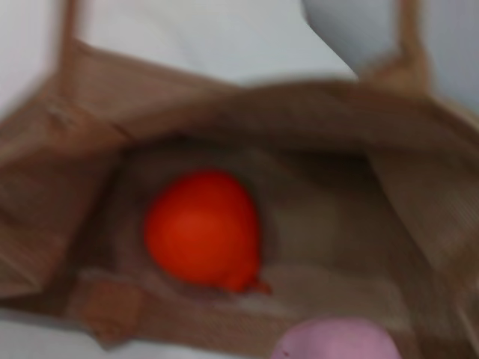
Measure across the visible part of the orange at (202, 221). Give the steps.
Actual span: about 8.6 cm
Edge pixels: (202, 170), (202, 284)
Apparent span = 284 - 170 = 114 px
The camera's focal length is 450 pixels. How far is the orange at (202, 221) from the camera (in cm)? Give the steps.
Depth = focal length * actual span / apparent span = 450 * 8.6 / 114 = 33.9 cm
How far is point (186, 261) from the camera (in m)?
0.316
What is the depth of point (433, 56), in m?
0.436
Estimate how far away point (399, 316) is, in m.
0.329
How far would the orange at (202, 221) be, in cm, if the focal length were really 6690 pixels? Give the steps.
Depth = focal length * actual span / apparent span = 6690 * 8.6 / 114 = 504.7 cm
